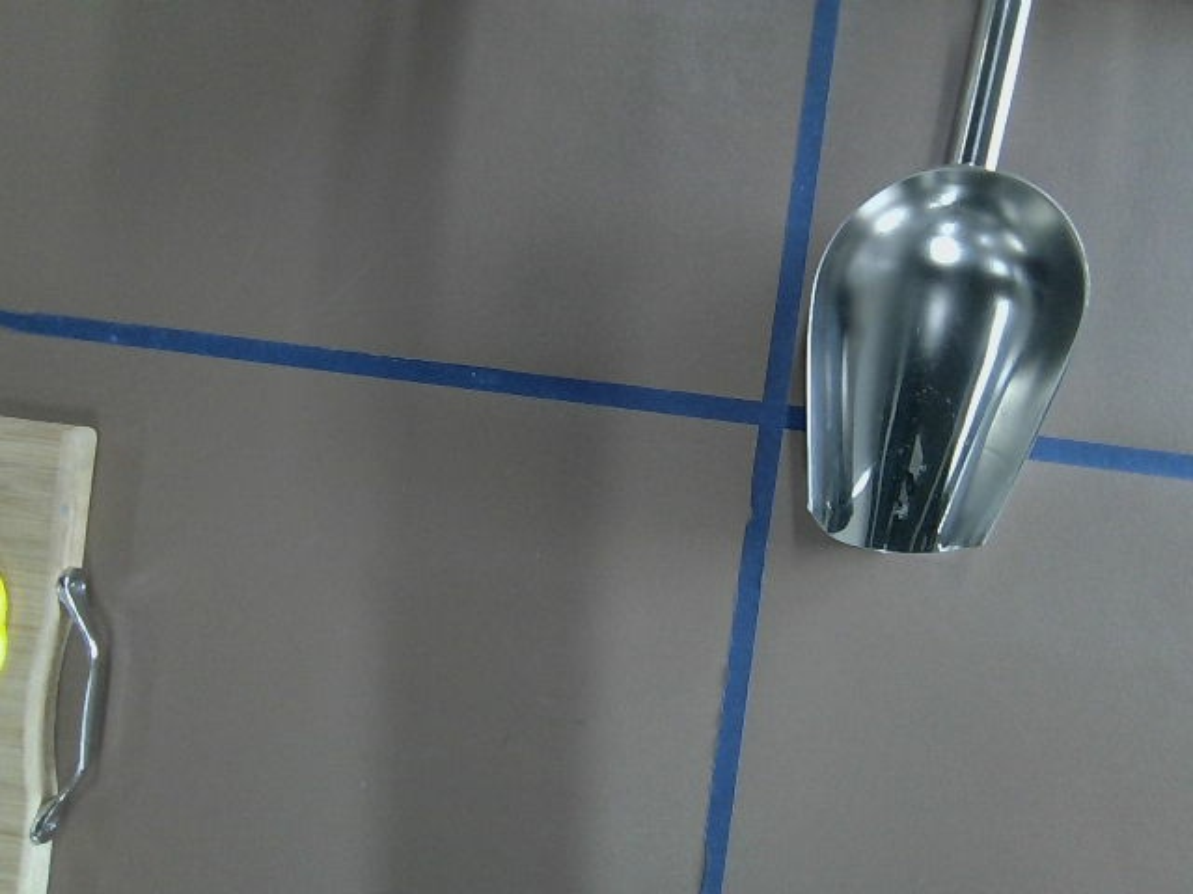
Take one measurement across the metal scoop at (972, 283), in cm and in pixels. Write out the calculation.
Physical span ≈ 9.3 cm
Opposite edges: (833, 237), (1079, 319)
Span in the image = √((1079 − 833)² + (319 − 237)²) = 259 px
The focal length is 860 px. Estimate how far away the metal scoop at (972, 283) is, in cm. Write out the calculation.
Distance = focal length × physical span ÷ span in the image = 860 × 9.3 ÷ 259 = 30.9 cm
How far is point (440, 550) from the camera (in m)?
0.368
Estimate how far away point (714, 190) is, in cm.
35.9
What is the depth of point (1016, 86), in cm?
34.9
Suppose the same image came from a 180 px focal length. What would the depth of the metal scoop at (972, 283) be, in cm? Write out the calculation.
Distance = focal length × physical span ÷ span in the image = 180 × 9.3 ÷ 259 = 6.5 cm
